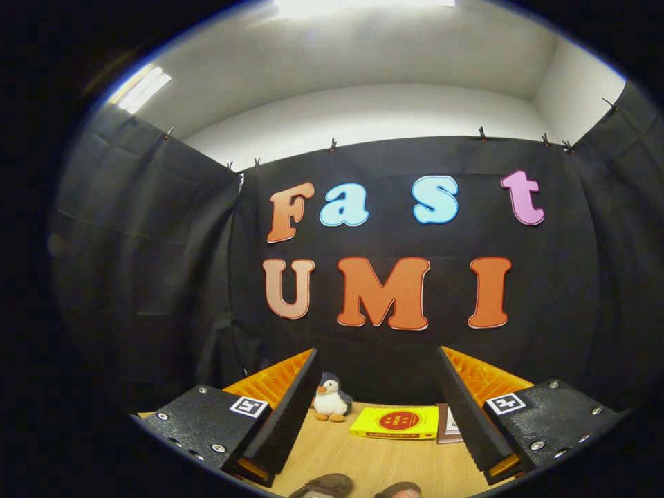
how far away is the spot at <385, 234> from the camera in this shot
approximately 91.5 cm

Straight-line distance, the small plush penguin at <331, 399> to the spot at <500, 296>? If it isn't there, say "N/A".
approximately 74.9 cm

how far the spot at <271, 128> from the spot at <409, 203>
approximately 163.3 cm

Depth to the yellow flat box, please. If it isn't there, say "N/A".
approximately 46.9 cm

